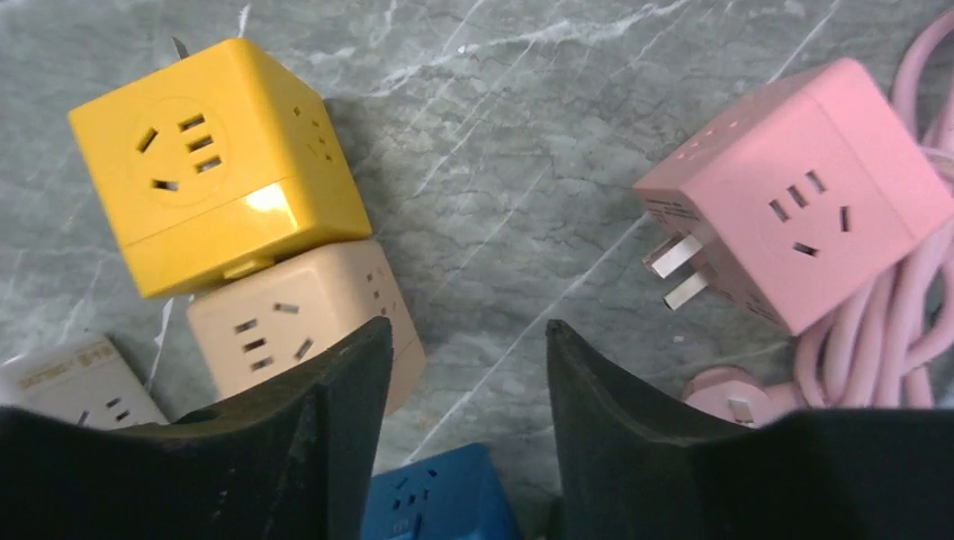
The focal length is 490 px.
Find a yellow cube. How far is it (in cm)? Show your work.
Pixel: (216, 163)
Opposite edges: (107, 213), (330, 125)
Apparent span = sqrt((330 - 107)**2 + (213 - 125)**2) = 240 px
True span ~ 7.4 cm
Depth = focal length * true span / apparent span = 490 * 7.4 / 240 = 15.1 cm
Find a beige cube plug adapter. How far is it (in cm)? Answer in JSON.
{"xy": [267, 321], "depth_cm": 14.9}
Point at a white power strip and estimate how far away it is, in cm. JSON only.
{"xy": [71, 383], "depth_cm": 18.6}
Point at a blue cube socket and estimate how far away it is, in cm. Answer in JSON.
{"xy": [435, 500], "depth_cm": 18.5}
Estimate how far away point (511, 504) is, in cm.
22.3
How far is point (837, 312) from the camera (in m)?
0.172
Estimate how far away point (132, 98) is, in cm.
13.7
